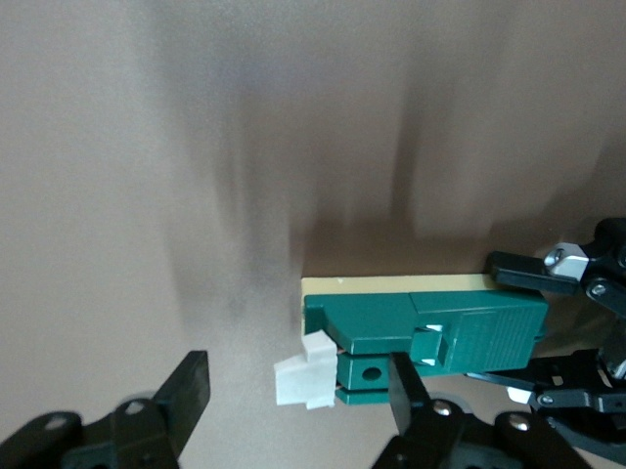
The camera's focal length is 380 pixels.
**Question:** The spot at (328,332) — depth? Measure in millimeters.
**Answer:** It's roughly 170 mm from the lens.

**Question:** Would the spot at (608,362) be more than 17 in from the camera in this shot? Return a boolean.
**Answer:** False

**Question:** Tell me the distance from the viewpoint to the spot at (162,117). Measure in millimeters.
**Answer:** The spot at (162,117) sits about 150 mm away.

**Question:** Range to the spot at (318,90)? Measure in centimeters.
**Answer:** 15.0 cm.

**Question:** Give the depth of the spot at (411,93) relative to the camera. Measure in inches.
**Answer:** Estimated at 6.0 in.

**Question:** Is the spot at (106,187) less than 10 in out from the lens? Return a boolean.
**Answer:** True

